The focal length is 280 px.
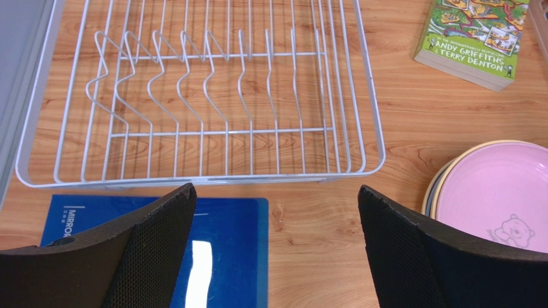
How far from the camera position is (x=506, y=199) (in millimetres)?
322

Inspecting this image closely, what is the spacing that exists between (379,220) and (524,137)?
1.319ft

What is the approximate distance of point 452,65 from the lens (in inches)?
15.35

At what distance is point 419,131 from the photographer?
0.376 m

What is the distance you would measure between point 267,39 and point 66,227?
0.348 m

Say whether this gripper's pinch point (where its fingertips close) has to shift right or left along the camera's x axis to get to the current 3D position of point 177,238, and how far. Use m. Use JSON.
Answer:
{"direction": "left", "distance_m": 0.043}

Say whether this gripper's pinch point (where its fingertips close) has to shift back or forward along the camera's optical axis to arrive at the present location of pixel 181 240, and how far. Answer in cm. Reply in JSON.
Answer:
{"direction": "back", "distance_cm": 2.3}

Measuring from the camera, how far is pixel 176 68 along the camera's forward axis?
38.7 cm

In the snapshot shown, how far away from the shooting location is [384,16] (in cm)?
43.1

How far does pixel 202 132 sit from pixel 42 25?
1.041 ft

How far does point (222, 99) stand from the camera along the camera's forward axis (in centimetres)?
37.7

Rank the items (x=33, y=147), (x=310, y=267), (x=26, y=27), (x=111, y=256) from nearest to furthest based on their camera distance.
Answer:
(x=111, y=256), (x=310, y=267), (x=33, y=147), (x=26, y=27)

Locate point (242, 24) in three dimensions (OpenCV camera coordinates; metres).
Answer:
(-0.053, -0.198, 0.414)

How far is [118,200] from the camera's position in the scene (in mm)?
324

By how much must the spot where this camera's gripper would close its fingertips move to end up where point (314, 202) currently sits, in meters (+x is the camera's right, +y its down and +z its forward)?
(0.046, 0.037, 0.192)

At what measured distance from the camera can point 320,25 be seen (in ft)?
1.379

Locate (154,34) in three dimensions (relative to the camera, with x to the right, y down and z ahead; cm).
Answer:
(-17.7, -17.5, 39.4)

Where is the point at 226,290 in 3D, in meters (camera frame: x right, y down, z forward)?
(-0.057, 0.148, 0.306)

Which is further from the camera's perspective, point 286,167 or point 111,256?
point 286,167

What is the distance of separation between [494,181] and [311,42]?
11.77 inches

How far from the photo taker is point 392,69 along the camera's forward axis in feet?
1.325

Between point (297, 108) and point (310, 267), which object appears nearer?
point (310, 267)

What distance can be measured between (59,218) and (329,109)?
355mm

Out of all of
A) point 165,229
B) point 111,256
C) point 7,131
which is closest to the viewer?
point 111,256

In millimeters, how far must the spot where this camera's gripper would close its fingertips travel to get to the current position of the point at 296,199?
197

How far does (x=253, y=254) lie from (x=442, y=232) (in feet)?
0.861

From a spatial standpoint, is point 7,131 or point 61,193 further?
point 7,131
